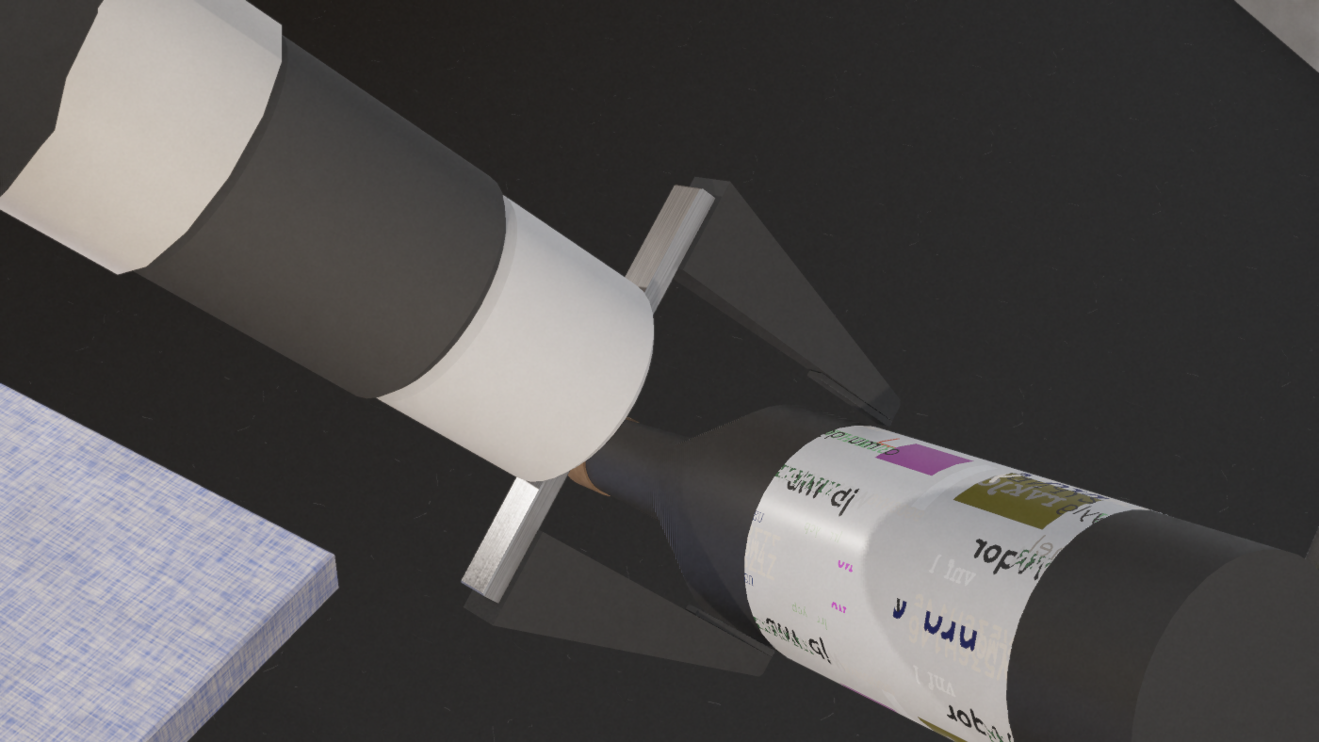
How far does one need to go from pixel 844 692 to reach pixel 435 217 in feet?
4.896

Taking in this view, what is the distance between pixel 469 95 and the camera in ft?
8.650

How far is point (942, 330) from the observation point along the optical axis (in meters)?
2.279

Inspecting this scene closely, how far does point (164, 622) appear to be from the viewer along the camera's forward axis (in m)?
0.870

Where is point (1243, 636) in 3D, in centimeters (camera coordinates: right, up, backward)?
(13.7, -6.2, -41.2)

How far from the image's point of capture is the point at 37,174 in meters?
0.371

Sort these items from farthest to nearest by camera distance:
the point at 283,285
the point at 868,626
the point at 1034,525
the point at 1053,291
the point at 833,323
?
the point at 1053,291 > the point at 833,323 > the point at 868,626 > the point at 1034,525 > the point at 283,285

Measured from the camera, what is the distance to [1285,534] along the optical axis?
2034mm

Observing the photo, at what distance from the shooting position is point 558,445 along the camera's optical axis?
450 mm

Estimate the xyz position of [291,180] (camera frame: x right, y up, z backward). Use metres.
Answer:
(-0.082, 0.042, -0.391)

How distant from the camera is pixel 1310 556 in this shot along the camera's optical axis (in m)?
1.460

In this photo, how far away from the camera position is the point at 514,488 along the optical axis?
47.9cm

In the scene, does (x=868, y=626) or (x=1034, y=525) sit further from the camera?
(x=868, y=626)

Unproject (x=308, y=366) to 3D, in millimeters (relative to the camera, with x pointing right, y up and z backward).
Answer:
(-86, 1, -431)

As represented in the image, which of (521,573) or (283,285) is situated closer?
(283,285)

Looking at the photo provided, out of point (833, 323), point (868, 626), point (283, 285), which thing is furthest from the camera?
point (833, 323)

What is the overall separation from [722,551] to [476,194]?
15.5 cm

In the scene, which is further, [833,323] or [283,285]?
[833,323]

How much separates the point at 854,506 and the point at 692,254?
83 millimetres

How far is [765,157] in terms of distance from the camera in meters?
2.549

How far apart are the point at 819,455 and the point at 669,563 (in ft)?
4.780

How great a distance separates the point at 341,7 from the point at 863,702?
152.9 cm

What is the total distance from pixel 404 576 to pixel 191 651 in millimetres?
1077
